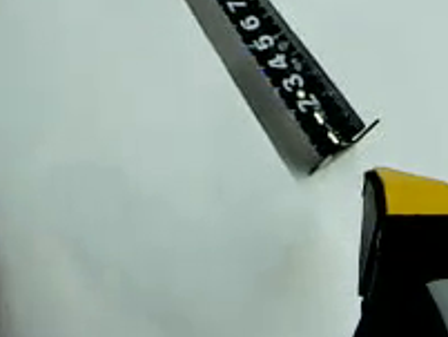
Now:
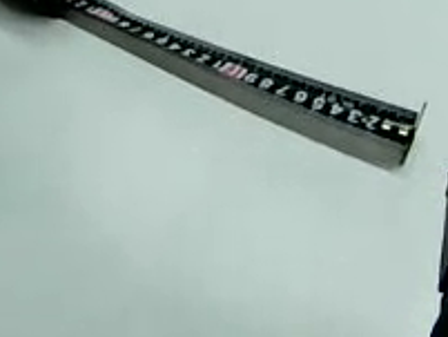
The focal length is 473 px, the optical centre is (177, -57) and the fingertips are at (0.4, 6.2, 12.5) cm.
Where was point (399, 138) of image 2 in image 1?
[324, 144]
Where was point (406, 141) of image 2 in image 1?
[331, 152]
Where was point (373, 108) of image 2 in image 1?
[320, 86]
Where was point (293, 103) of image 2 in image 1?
[235, 27]
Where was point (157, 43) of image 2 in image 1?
out of view
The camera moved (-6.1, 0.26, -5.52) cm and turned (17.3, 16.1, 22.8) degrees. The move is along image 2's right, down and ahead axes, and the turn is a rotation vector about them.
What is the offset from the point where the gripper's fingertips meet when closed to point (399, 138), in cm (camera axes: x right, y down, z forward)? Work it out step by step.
Same point in image 1: (324, 144)
Lens distortion: too large to triangulate
Estimated depth: about 18.7 cm
Right of the camera: about 10.2 cm
Down from the camera: about 9.0 cm
From the fingertips = (right, down, depth) - fingertips = (10.2, 9.0, 18.7) - (0.4, 6.2, 12.5) = (9.8, 2.8, 6.2) cm
Between the fingers? no
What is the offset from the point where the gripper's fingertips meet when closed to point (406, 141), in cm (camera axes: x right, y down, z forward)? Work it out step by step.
Same point in image 1: (331, 152)
Lens distortion: too large to triangulate
Estimated depth: about 18.5 cm
Right of the camera: about 10.5 cm
Down from the camera: about 9.1 cm
From the fingertips = (right, down, depth) - fingertips = (10.5, 9.1, 18.5) - (0.4, 6.2, 12.5) = (10.1, 2.9, 6.0) cm
Between the fingers? no
